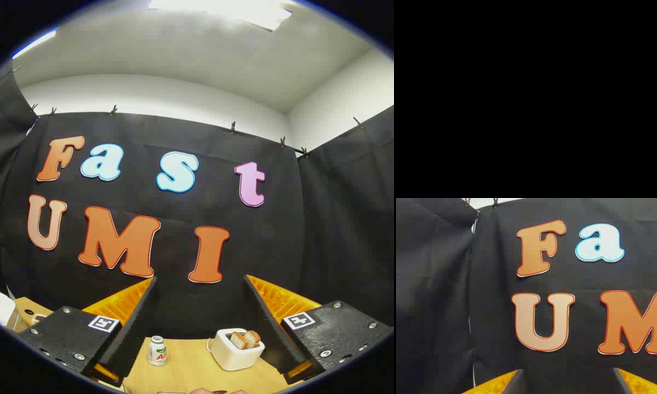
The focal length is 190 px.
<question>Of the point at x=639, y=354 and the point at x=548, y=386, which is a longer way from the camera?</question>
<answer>The point at x=548, y=386.</answer>
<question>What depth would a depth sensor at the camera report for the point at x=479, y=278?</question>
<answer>110.2 centimetres.</answer>
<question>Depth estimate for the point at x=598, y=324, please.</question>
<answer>74.3 centimetres.</answer>
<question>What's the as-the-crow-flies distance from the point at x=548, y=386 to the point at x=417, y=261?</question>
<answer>91.0 centimetres.</answer>
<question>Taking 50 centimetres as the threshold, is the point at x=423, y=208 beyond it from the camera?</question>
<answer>Yes.</answer>
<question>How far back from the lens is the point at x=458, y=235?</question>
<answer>105.1 centimetres.</answer>
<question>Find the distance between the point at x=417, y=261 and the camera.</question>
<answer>77.7 centimetres.</answer>
